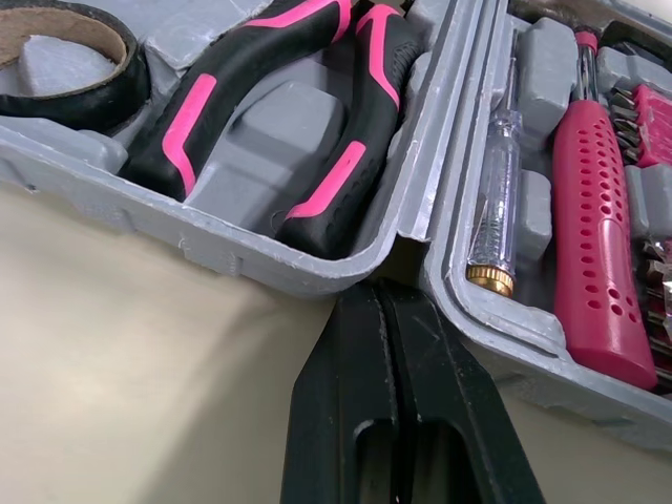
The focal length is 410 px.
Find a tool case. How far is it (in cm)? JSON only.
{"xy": [226, 253], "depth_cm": 8.0}
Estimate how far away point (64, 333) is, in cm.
7.9
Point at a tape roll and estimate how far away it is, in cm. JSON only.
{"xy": [74, 104], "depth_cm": 8.6}
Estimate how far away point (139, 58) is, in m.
0.10
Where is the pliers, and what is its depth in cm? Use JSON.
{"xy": [242, 74], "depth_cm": 10.3}
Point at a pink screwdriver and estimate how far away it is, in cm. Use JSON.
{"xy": [597, 219], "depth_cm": 10.7}
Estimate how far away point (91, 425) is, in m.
0.07
